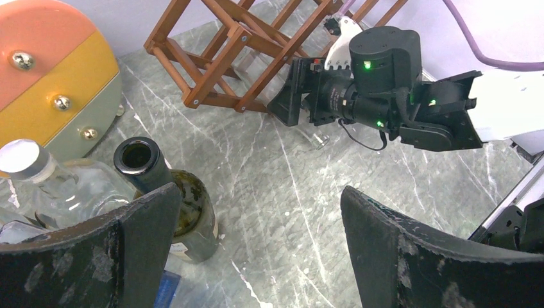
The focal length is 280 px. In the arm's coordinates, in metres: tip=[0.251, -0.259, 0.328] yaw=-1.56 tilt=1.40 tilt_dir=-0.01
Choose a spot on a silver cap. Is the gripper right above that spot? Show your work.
Silver cap: pixel (23, 155)
Going straight down, the gripper lands at: (244, 268)
Offset right in the image ≈ -0.197 m
Offset up in the image ≈ 0.054 m
Image right, in the arm's axes = (cos(yaw), sin(yaw)) = (cos(-1.56), sin(-1.56)) = (0.011, -1.000)
Image up, in the arm's axes = (-sin(yaw), cos(yaw)) = (1.000, 0.011)
Move = offset right · image right + offset up · image up = -0.197 · (0.011, -1.000) + 0.054 · (1.000, 0.011) = (0.052, 0.198) m
Target = tip + move = (0.251, -0.259) + (0.052, 0.198) = (0.303, -0.061) m
Distance to move = √(0.052² + 0.198²) = 0.205 m
Lined up (within 0.02 m)? 0.205 ≥ 0.02, so no
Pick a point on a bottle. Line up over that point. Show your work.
Bottle: pixel (138, 158)
Going straight down, the gripper lands at: (244, 268)
Offset right in the image ≈ -0.081 m
Offset up in the image ≈ 0.031 m
Image right, in the arm's axes = (cos(yaw), sin(yaw)) = (cos(-1.56), sin(-1.56)) = (0.011, -1.000)
Image up, in the arm's axes = (-sin(yaw), cos(yaw)) = (1.000, 0.011)
Move = offset right · image right + offset up · image up = -0.081 · (0.011, -1.000) + 0.031 · (1.000, 0.011) = (0.030, 0.081) m
Target = tip + move = (0.251, -0.259) + (0.030, 0.081) = (0.281, -0.178) m
Distance to move = √(0.030² + 0.081²) = 0.086 m
Lined up already (within 0.02 m)? 0.086 ≥ 0.02, so no
